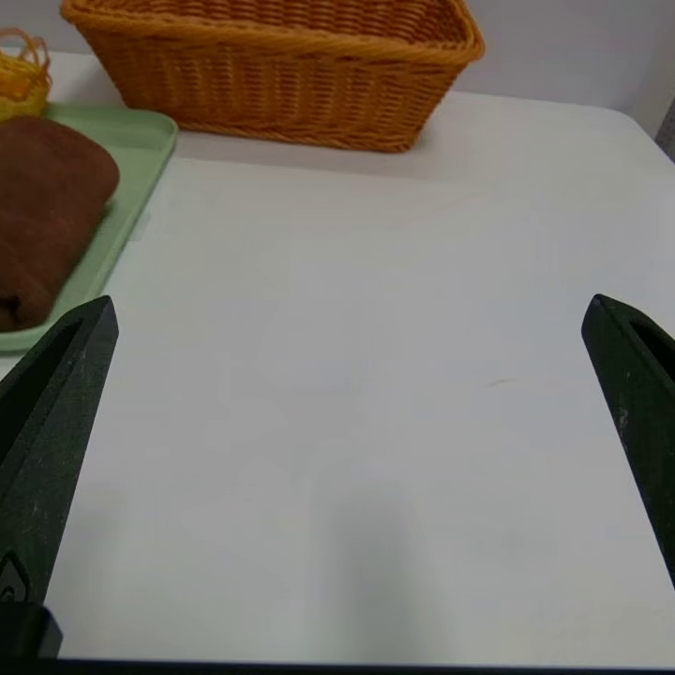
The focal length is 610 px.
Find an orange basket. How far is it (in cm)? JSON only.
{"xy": [296, 71], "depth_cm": 40.9}
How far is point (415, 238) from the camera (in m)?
0.38
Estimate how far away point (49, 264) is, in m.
0.28
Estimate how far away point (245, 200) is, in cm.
39.0
